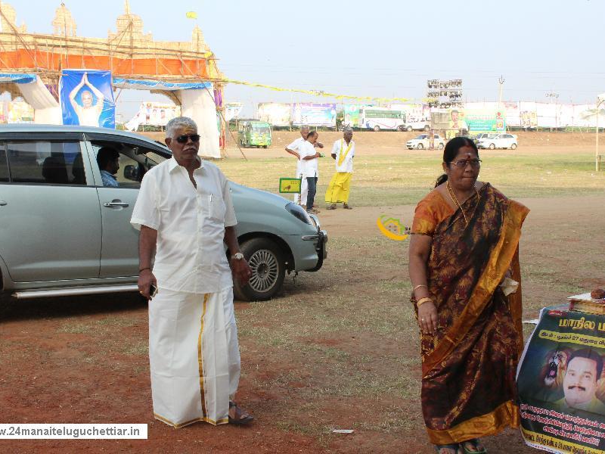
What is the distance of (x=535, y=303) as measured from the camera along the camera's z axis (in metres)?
8.30

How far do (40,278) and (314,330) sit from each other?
261 centimetres

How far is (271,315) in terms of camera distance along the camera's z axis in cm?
783

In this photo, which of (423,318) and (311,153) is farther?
(311,153)

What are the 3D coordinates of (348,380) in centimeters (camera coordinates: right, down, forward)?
(33, 112, 580)

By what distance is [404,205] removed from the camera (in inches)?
758

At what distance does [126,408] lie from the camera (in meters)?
5.14

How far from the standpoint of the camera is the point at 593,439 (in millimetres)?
3937

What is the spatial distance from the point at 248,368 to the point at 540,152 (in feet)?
181

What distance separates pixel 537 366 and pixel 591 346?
0.32 metres

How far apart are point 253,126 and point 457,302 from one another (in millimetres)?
62527

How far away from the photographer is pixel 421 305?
410 centimetres

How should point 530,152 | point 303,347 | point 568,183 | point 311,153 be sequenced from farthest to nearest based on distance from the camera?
point 530,152 → point 568,183 → point 311,153 → point 303,347

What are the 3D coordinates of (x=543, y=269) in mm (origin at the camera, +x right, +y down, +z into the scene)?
(3099, 550, 10219)

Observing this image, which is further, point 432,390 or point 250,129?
point 250,129

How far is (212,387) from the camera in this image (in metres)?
4.62

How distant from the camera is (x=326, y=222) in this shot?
15.8 metres

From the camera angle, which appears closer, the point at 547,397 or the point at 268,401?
the point at 547,397

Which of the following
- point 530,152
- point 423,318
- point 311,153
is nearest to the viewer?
point 423,318

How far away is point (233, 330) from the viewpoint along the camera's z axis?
4672 millimetres

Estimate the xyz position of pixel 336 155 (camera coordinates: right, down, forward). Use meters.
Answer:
(0.76, -1.62, 17.97)

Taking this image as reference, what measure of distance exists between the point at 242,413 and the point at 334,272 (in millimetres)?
5508

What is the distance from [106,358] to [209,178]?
93.4 inches
